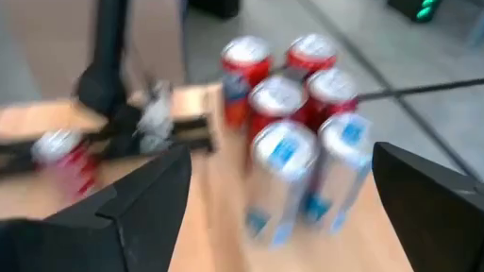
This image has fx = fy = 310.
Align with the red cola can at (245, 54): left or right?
Left for the red cola can at (245, 54).
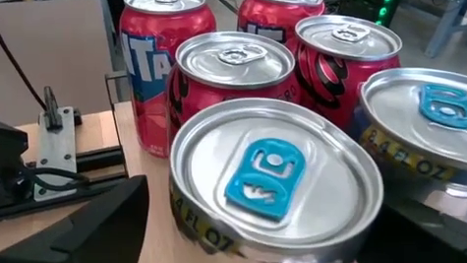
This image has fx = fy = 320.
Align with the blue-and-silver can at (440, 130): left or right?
Right for the blue-and-silver can at (440, 130).
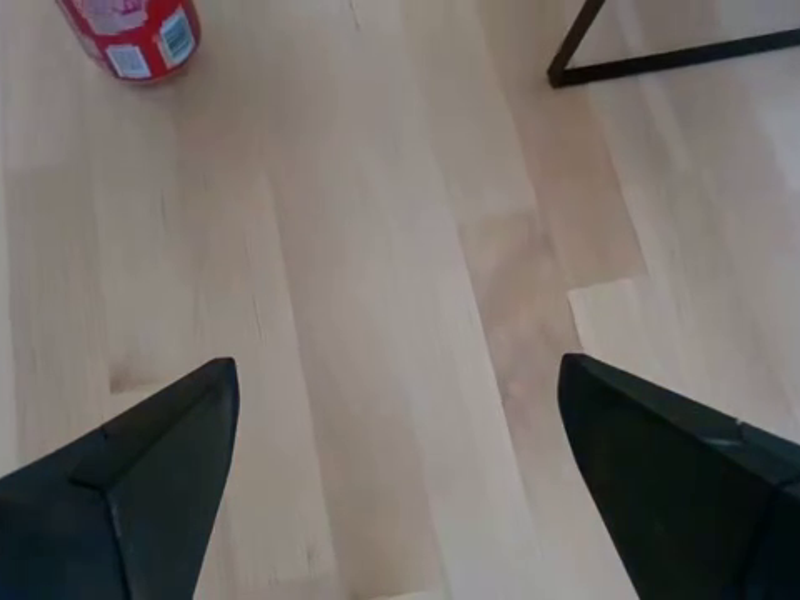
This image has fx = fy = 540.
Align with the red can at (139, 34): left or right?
Left for the red can at (139, 34).
